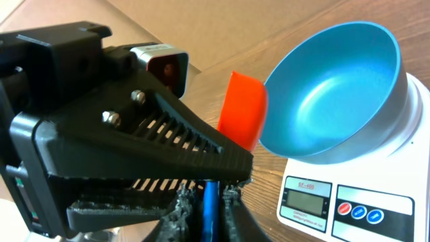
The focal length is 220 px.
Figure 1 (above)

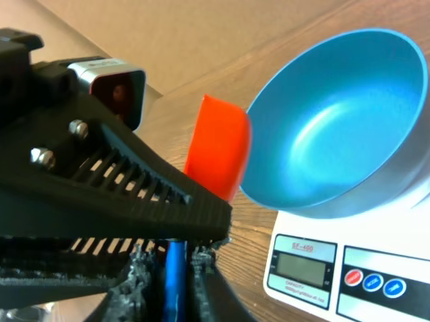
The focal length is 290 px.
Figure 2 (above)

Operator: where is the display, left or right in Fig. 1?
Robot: Right
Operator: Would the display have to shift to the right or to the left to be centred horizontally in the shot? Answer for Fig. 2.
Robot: Left
